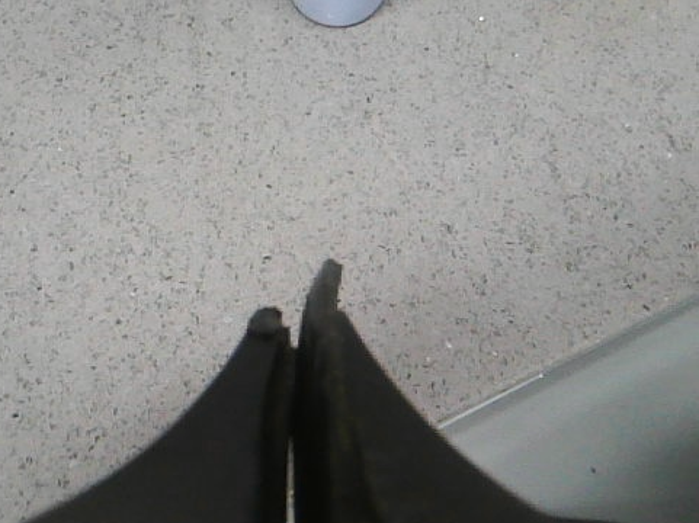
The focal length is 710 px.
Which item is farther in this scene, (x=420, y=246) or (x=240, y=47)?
(x=240, y=47)

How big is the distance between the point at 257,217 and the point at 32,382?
0.123 m

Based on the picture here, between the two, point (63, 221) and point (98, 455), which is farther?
point (63, 221)

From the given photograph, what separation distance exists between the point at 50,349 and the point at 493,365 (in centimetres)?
19.6

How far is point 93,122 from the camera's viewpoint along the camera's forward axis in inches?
13.97

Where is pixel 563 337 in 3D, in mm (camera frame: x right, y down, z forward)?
(96, 34, 335)

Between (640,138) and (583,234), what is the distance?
0.217 feet

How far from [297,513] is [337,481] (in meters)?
0.027

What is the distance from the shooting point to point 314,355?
4.17 inches

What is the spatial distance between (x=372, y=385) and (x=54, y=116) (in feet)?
1.038

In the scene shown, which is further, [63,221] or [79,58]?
[79,58]

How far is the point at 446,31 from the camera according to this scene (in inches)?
15.40

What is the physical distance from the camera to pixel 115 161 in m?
0.348

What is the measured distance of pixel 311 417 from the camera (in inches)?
3.89

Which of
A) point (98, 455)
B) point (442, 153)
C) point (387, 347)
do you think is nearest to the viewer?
point (98, 455)

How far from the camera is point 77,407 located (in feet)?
1.005

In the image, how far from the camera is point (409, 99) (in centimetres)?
37.4

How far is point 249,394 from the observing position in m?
0.090

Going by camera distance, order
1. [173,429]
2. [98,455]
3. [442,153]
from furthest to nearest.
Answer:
1. [442,153]
2. [98,455]
3. [173,429]

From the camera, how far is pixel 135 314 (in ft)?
1.056

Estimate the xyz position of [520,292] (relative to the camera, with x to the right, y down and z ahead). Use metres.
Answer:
(0.080, 0.014, 0.341)

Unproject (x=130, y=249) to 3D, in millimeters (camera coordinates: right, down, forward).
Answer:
(-104, -6, 333)

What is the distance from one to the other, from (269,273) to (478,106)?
14.3 centimetres
